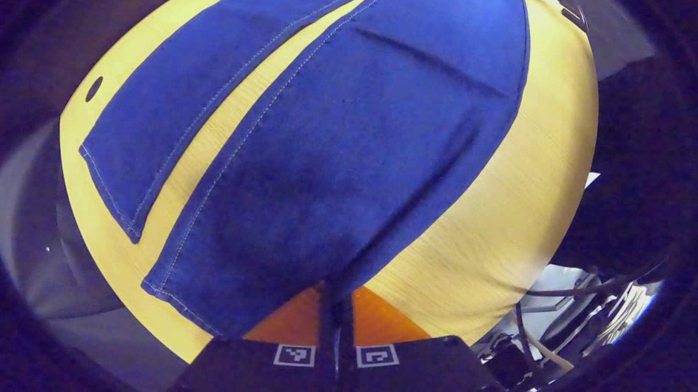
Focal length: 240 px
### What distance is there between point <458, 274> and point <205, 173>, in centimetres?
20.8 centimetres

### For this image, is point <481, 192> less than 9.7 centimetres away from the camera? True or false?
False

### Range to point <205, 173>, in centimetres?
15.7 centimetres

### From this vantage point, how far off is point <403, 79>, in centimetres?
15.7 centimetres

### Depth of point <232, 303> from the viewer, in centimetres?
14.3 centimetres

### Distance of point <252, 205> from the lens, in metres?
0.153 metres

